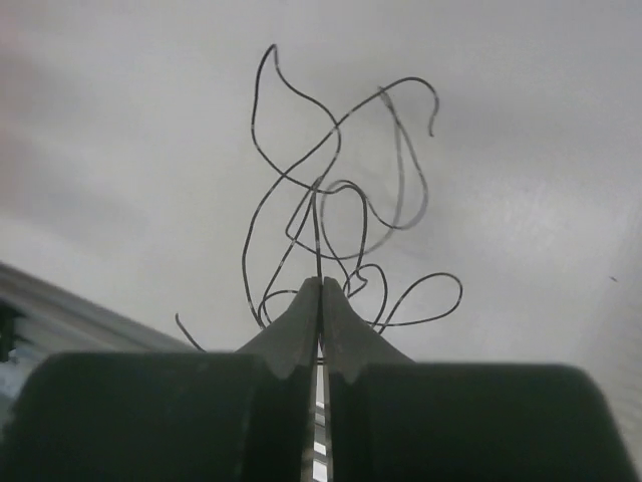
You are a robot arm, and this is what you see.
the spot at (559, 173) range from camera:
257 mm
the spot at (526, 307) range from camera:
280 mm
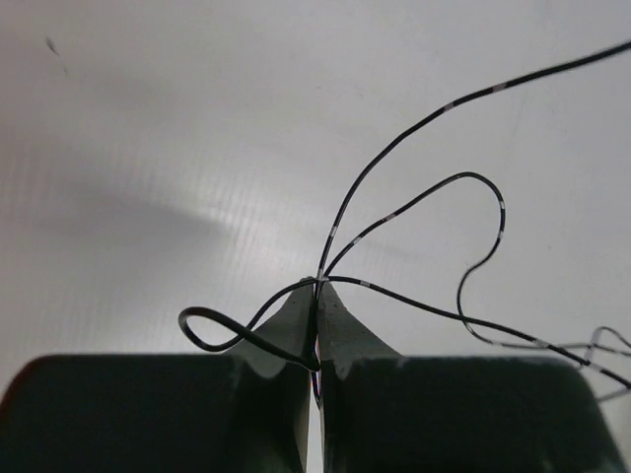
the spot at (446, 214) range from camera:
289 mm
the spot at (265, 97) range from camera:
222 mm
